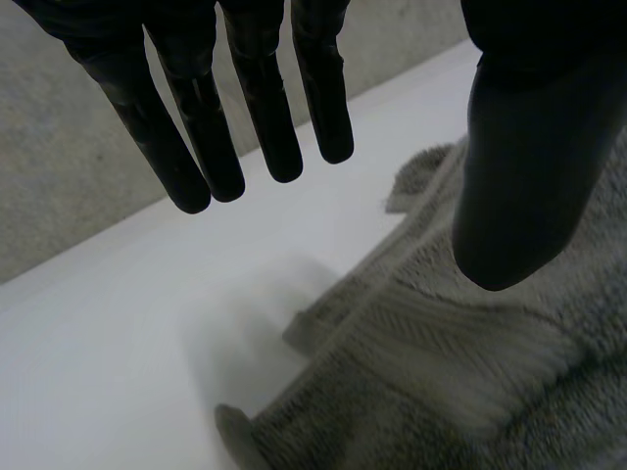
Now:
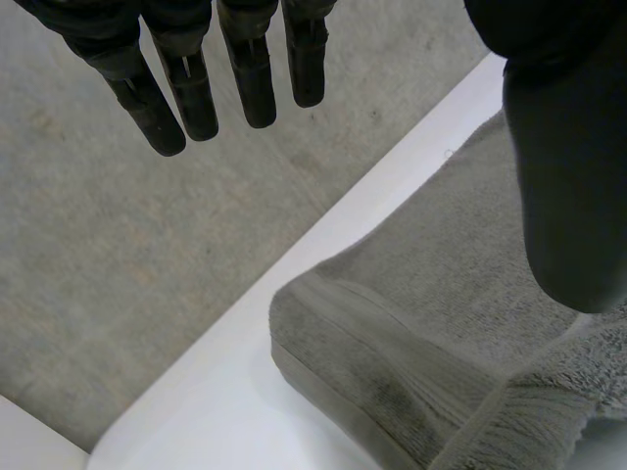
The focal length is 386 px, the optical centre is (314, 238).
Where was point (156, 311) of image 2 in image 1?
[18, 208]
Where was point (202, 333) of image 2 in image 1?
[71, 246]
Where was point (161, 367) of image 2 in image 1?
[11, 272]
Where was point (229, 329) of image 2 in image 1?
[97, 246]
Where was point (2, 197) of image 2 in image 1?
out of view
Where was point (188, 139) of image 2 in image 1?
hidden
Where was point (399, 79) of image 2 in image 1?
[362, 37]
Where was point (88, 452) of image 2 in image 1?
out of view
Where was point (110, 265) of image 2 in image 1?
out of view
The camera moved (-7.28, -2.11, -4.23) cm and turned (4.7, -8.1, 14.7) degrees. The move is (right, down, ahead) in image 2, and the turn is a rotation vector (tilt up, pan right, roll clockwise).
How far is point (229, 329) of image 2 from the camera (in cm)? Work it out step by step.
Match in image 1: (97, 246)
Lens distortion: small
With the camera's turn undone = (97, 246) rotated by (-4.7, 8.1, -14.7) degrees = (174, 321)
Disparity in x = 174 - 229 = -55 px
Pixels from centre = 174 - 314 = -140 px
Depth = (focal length · move right - pixels from centre · move ahead) / disparity = (386 · (-7.28) - (-140) · (-4.23)) / (-55) = (-2810.08 - 592.2) / (-55) = -3402.28 / (-55) = 61.9 cm
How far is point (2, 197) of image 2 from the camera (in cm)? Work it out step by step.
Match in image 1: out of view, so can't triangulate
Depth ≈ 55.7 cm
